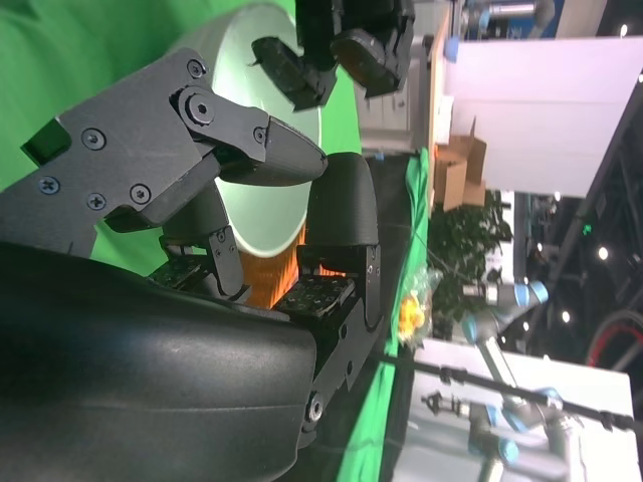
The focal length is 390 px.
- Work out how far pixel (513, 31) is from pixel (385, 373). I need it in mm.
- approx. 2913 mm
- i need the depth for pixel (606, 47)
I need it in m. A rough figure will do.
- approx. 2.22 m
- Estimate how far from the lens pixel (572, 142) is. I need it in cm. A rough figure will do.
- approx. 263 cm
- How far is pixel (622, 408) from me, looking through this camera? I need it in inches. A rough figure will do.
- approx. 69 in
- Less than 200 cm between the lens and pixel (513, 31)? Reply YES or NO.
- NO
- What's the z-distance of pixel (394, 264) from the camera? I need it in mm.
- approx. 1207 mm
